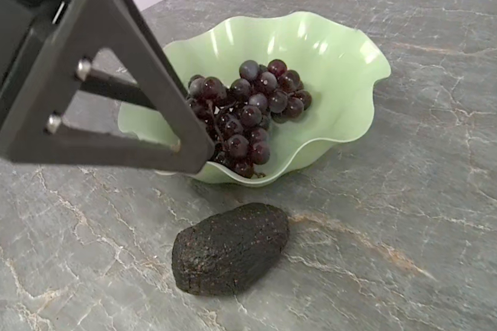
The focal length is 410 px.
Q: Is the fruit bowl at (340,62) neither right of the centre nor in the exact middle of the photo?
A: No.
Q: Before grasping, the arm should get the fruit bowl at (340,62) into the image centre. Should the camera yaw left or right?
A: Right.
